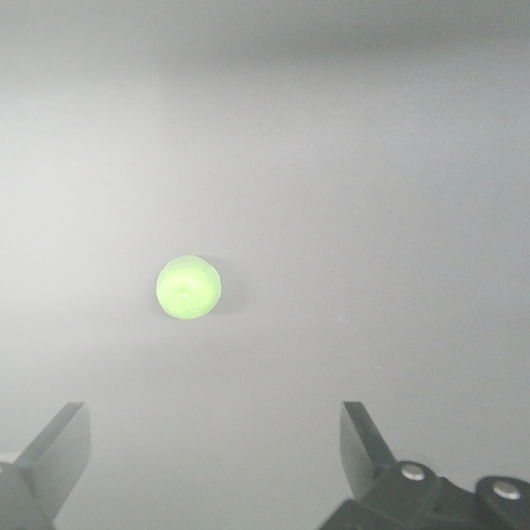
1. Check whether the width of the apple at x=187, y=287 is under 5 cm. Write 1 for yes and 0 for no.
0
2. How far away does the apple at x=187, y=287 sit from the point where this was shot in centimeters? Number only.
47.8
